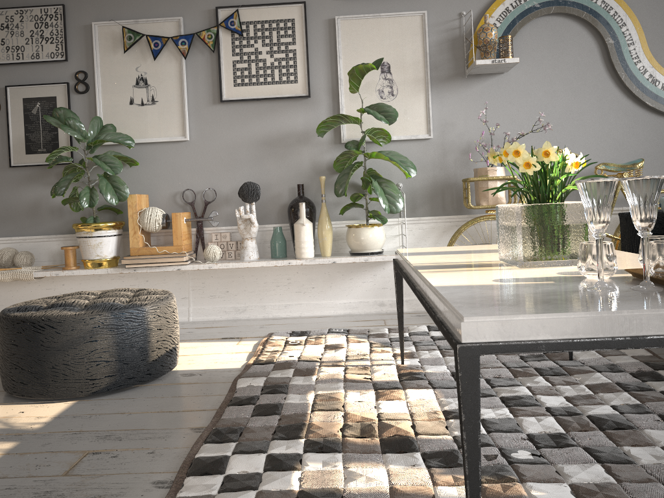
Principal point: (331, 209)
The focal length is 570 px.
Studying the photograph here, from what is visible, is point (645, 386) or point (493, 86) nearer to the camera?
point (645, 386)

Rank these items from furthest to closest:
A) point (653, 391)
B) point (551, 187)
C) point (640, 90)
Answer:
point (640, 90)
point (653, 391)
point (551, 187)

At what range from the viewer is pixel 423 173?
366 cm

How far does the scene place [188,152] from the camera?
3.70 m

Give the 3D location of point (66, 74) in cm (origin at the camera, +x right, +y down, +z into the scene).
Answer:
(-172, -88, 372)

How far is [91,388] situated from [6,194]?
2106mm

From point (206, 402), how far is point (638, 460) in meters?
1.41

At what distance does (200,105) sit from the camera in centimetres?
370

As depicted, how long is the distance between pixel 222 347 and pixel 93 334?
84 centimetres

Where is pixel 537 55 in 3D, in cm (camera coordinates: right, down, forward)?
(130, -98, 362)

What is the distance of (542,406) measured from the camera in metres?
1.88

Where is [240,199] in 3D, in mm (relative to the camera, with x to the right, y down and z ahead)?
(-587, -67, 3697)

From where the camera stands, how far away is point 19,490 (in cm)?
150

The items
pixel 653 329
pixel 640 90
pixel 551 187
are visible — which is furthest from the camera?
pixel 640 90

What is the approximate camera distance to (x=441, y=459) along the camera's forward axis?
152cm

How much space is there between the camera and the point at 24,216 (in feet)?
12.3

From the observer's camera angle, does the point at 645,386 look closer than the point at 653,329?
No

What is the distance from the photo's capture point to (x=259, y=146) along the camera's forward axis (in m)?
3.69

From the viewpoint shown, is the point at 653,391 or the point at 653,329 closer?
the point at 653,329

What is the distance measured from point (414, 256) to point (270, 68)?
6.74 ft

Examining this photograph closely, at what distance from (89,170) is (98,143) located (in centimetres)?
19

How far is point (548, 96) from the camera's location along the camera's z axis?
11.9 feet

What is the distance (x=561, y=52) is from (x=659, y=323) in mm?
3050
